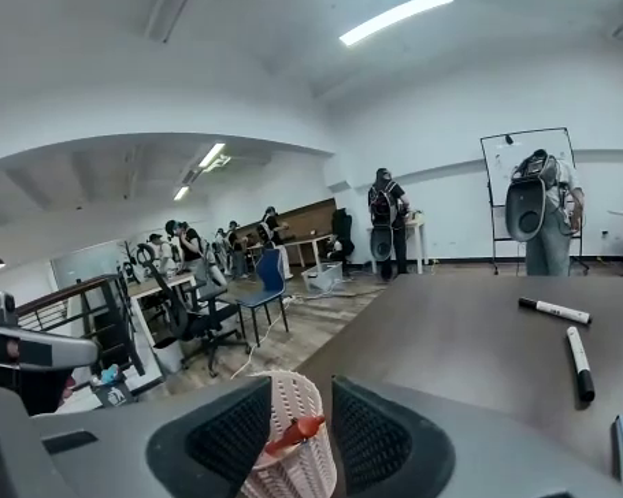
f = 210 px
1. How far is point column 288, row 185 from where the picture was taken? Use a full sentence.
From the lens, point column 288, row 185 is about 473 cm away.
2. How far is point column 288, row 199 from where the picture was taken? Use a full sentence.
From the lens, point column 288, row 199 is about 481 cm away.
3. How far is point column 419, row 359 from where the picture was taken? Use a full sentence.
From the lens, point column 419, row 359 is about 25 cm away.
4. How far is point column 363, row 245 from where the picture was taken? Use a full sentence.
From the lens, point column 363, row 245 is about 368 cm away.
